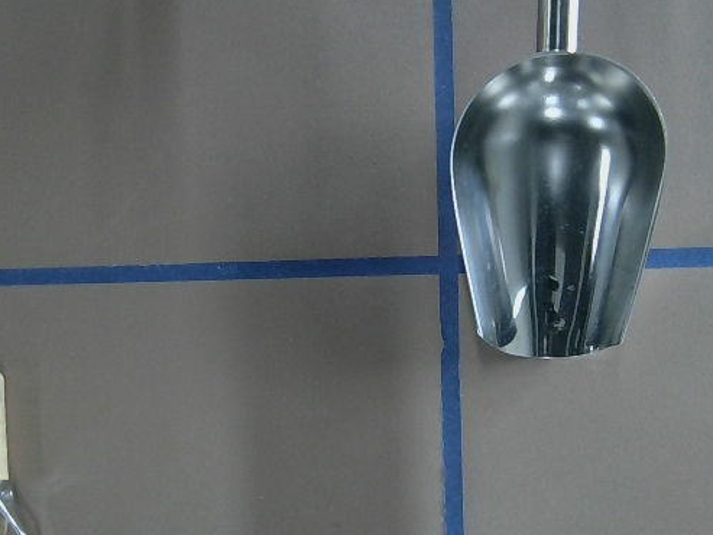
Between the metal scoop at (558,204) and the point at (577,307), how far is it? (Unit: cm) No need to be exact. 5 centimeters
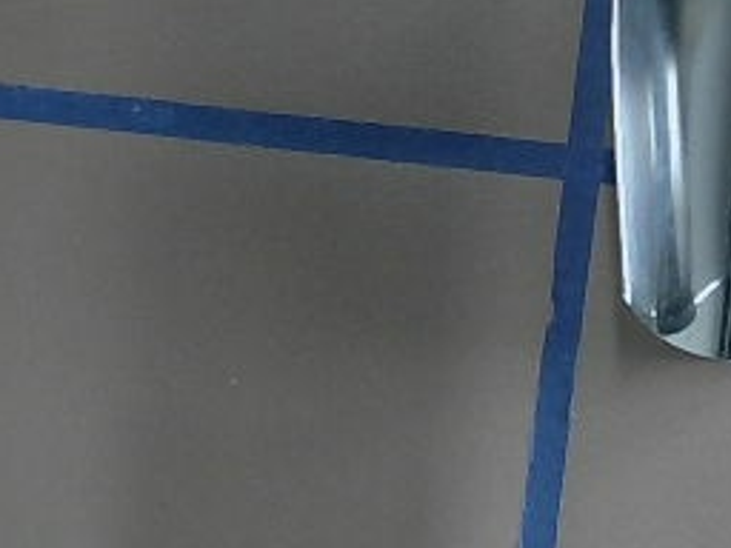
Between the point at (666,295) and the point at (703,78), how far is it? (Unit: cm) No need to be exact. 6 centimeters
